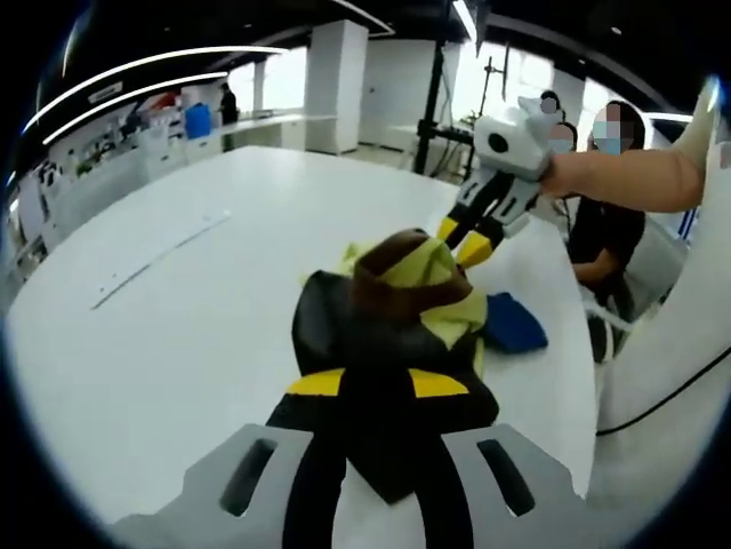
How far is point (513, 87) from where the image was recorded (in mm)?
2737

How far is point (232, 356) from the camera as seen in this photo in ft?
0.565

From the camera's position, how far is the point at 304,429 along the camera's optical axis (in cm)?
6.5

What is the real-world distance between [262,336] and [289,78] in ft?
18.241

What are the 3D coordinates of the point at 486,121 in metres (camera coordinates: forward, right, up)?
(0.185, 0.107, 0.143)

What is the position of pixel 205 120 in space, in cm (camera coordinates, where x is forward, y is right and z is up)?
(161.3, -168.0, 147.5)

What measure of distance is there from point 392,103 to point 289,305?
4848mm

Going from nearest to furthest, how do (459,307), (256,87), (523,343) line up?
(459,307)
(523,343)
(256,87)

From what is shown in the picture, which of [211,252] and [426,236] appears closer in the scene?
[426,236]

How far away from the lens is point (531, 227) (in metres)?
0.447

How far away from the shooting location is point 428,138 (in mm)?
726

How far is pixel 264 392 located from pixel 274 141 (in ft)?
9.938

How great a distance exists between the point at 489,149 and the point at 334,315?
8.38 inches

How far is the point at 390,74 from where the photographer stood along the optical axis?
11.520 feet

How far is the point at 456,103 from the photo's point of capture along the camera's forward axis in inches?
134.53

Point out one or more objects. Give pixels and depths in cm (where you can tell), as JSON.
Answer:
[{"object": "seated person", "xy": [605, 229]}, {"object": "white table", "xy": [173, 343], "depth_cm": 16.5}, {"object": "garment", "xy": [393, 310], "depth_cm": 13.8}, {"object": "thin pale strip", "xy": [160, 256]}, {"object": "black cable", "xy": [671, 397]}]

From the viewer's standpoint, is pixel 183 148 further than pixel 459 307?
Yes

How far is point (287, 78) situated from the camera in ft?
11.963
